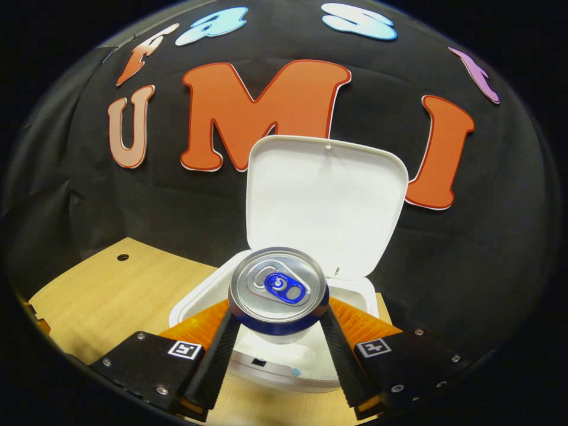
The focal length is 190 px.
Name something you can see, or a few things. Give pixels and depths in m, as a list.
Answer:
- blue pop can [278, 290]: 0.102 m
- lid [326, 203]: 0.206 m

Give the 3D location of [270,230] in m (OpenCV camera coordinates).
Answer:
(-0.017, 0.025, 0.239)

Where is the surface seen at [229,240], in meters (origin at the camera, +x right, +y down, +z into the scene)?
(-0.147, 0.084, 0.499)

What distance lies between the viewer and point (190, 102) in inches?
12.07

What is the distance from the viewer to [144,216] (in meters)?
0.543

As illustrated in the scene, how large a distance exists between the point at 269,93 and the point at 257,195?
0.229 meters

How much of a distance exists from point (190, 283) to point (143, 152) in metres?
0.460

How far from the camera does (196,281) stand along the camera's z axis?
1.666 ft

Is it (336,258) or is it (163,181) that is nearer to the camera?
(336,258)

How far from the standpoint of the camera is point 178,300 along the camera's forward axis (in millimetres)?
412

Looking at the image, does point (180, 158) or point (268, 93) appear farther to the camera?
point (180, 158)

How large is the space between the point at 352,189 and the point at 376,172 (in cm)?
3.3

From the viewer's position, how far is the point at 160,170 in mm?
420

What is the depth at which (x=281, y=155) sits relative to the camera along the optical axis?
19.9 cm

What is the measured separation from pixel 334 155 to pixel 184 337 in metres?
0.210

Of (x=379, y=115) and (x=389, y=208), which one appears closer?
(x=389, y=208)

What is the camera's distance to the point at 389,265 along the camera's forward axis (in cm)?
44.0

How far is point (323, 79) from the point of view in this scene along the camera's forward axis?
252 mm
